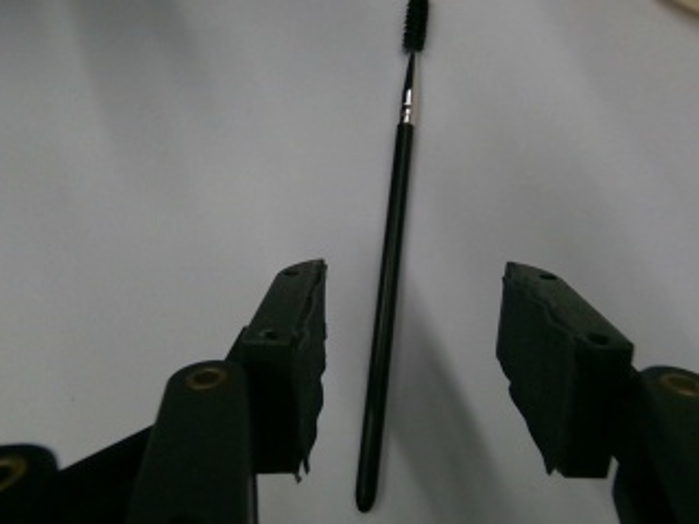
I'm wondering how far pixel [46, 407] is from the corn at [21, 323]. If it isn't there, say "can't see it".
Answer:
can't see it
At which pixel can you see a brush, and how far away, in inches? If it isn't there, say "can't see it".
Answer:
[392, 249], 5.8 inches
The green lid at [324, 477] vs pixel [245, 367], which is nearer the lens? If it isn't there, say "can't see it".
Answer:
can't see it
